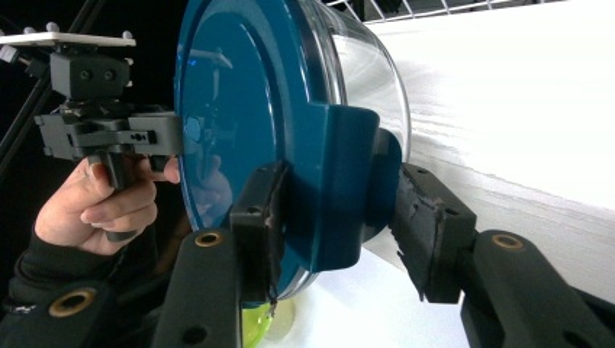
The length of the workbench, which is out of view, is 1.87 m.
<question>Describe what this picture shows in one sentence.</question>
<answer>A black gripper holds the edge of a clear container with a lid near a white surface, while a person's hand grips a black device on the left.</answer>
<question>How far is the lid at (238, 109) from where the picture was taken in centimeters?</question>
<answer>14.1 cm.</answer>
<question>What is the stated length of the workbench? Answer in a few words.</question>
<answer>1.87 m</answer>
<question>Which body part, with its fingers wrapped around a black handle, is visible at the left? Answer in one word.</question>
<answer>Hand</answer>
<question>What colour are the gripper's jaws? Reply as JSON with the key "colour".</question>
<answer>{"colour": "black"}</answer>
